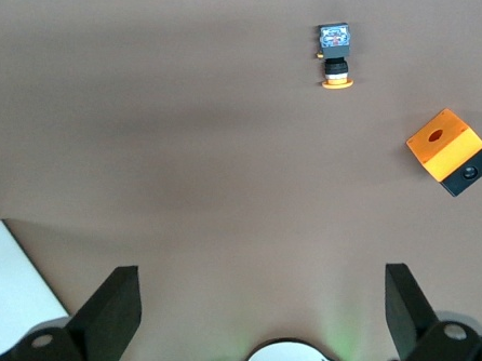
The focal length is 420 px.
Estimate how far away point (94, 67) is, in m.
0.525
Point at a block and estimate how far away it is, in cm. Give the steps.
Position in the image: (452, 151)
Opposite edges: (427, 123), (476, 181)
Apparent size = sqrt((476 - 427)^2 + (181 - 123)^2) = 76 px
Actual size: about 9.5 cm
Depth = focal length * actual size / apparent size = 420 * 9.5 / 76 = 52.5 cm
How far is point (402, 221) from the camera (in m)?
0.614
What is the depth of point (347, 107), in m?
0.552
